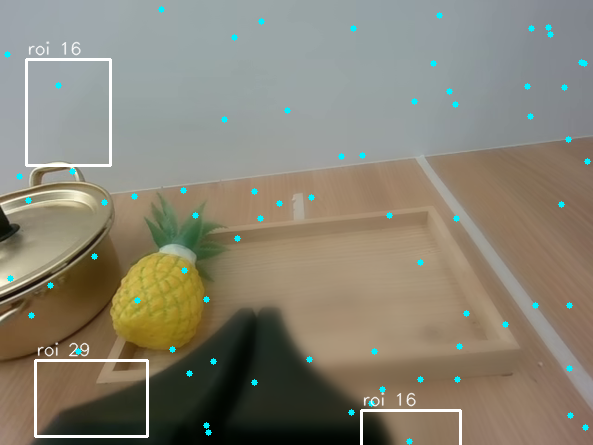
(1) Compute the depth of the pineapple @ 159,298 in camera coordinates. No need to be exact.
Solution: 0.23 m or so.
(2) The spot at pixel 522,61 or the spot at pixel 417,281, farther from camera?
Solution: Farther: the spot at pixel 522,61
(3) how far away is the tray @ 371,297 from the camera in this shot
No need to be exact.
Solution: Approximately 0.28 m.
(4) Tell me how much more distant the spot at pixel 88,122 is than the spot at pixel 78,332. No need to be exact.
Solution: 0.14 m farther.
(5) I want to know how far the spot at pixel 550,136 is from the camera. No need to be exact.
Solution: Close to 0.46 m.
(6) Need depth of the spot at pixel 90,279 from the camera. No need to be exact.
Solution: It's roughly 0.28 m from the lens.
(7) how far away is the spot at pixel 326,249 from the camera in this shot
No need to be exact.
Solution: 0.33 m, roughly.
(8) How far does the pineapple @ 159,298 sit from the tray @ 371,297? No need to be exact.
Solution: Just about 0.15 m.
